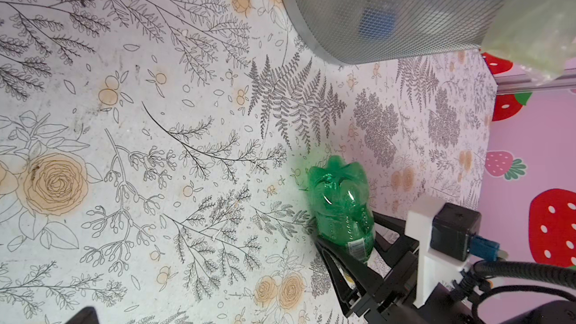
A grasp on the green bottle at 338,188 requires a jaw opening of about 2.2 in.
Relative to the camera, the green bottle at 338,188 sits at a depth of 11.9 in.
